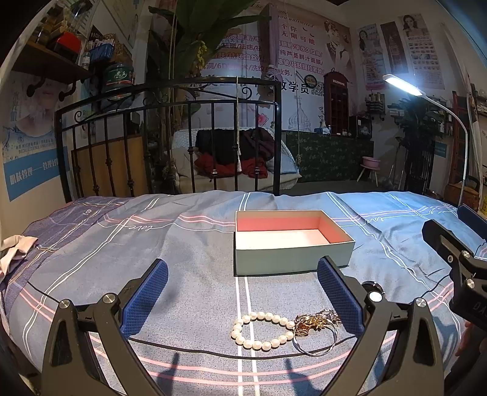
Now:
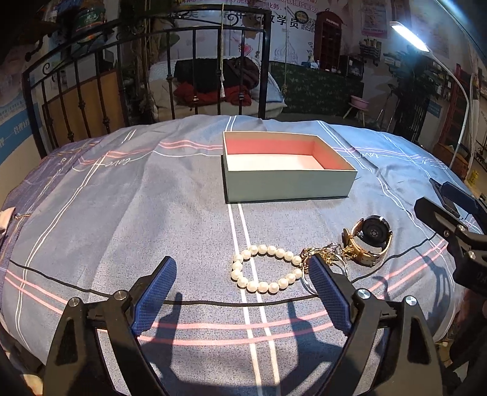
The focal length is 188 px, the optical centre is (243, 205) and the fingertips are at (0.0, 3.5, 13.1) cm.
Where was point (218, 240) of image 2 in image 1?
[224, 306]
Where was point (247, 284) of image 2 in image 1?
[244, 342]
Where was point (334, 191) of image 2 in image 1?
[334, 262]
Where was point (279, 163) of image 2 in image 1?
[285, 240]
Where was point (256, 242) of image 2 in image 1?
[256, 309]
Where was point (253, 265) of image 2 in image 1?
[252, 327]
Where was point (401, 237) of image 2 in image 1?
[399, 295]
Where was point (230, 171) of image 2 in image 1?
[239, 249]
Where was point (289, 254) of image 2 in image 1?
[284, 320]
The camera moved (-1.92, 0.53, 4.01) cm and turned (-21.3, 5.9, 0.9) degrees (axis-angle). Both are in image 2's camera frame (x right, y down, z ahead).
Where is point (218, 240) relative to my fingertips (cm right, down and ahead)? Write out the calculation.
In image 1: (224, 306)
Lens distortion: too large to triangulate
Depth by eye ≈ 19.8 cm
Right of the camera = (x − centre x) × depth ÷ focal length = (218 − 243) × 19.8 ÷ 188 = -2.6 cm
Down from the camera = (y − centre y) × depth ÷ focal length = (240 − 205) × 19.8 ÷ 188 = 3.7 cm
Offset = (right, down, depth) − fingertips = (-2.6, 3.7, 19.8) − (0.0, 3.5, 13.1) = (-2.6, 0.2, 6.7) cm
Is that point where the fingertips would close? no
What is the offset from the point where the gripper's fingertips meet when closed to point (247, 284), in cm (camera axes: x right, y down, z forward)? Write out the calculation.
In image 1: (244, 342)
Lens distortion: too large to triangulate
Depth by eye ≈ 15.2 cm
Right of the camera ≈ 0.4 cm
Down from the camera ≈ 6.9 cm
Offset = (right, down, depth) − fingertips = (0.4, 6.9, 15.2) − (0.0, 3.5, 13.1) = (0.4, 3.4, 2.1) cm
Is that point where the fingertips would close? no
